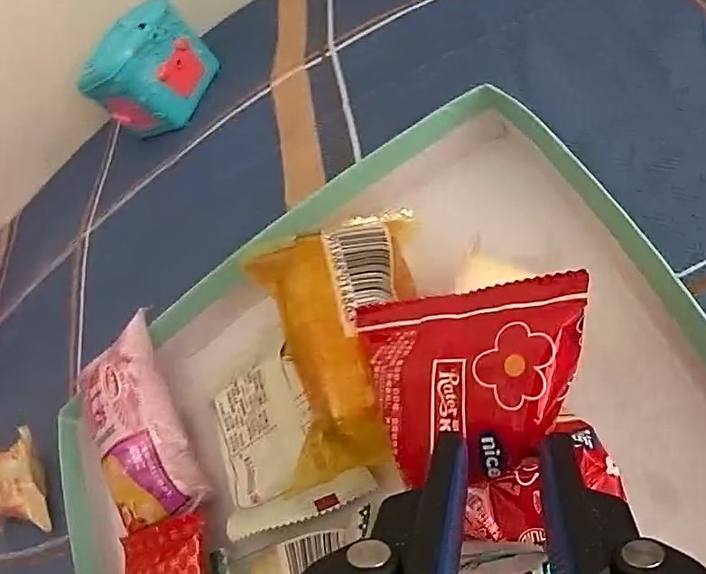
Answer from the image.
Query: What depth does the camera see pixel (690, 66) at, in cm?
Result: 19.9
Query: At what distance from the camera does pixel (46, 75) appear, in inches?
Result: 18.4
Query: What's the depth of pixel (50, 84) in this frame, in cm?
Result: 47.5
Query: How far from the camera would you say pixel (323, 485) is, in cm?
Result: 19.3
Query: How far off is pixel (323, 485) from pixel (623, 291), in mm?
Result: 127
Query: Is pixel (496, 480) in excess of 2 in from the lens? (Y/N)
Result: Y.
